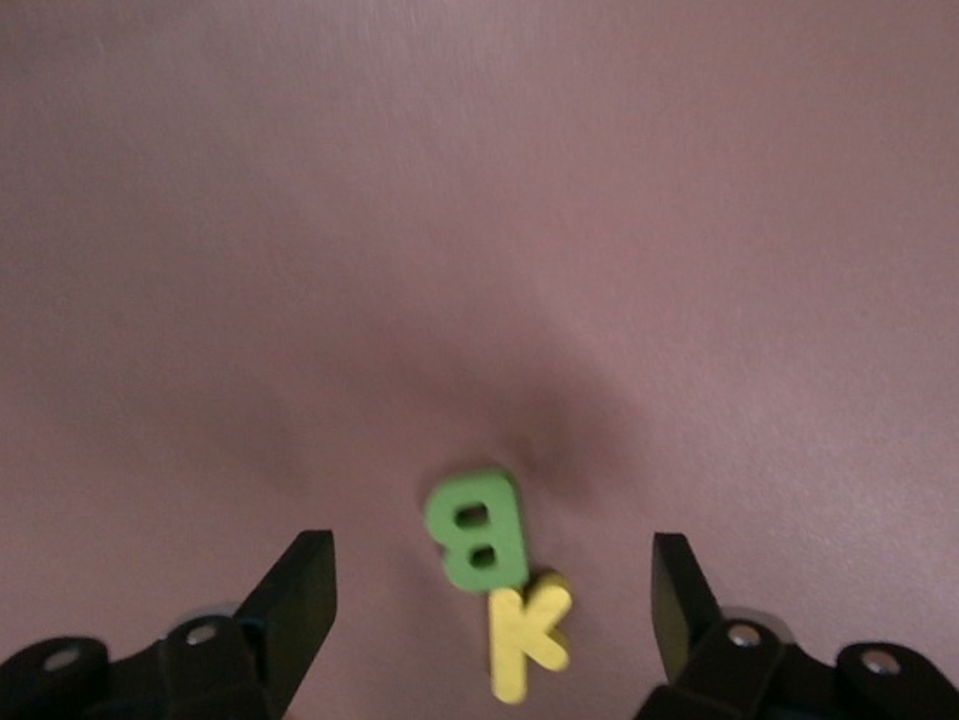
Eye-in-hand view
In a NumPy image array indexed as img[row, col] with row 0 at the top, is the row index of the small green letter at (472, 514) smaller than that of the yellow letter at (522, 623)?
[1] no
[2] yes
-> 2
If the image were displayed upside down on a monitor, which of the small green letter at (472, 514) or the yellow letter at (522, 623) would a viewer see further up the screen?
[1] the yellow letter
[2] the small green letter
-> 1
